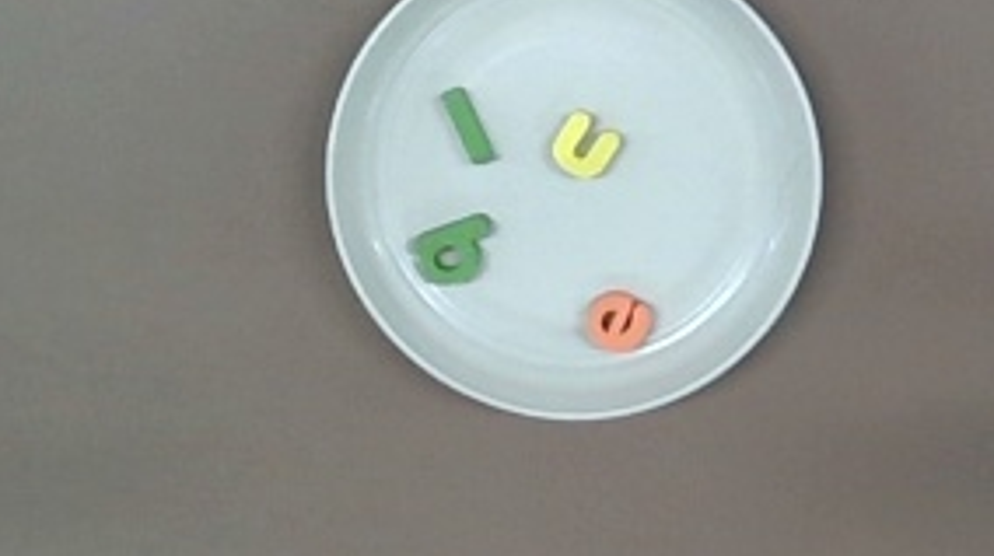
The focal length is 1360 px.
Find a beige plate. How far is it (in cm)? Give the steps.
Pixel: (694, 85)
Opposite edges: (399, 3), (747, 352)
Size in pixels = sqrt((747 - 399)**2 + (352 - 3)**2) = 493 px
Real size ~ 20.0 cm
Distance = focal length * real size / size in pixels = 1360 * 20.0 / 493 = 55.2 cm
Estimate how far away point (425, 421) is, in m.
0.594
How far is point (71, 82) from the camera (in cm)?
56.0
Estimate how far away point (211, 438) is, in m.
0.595
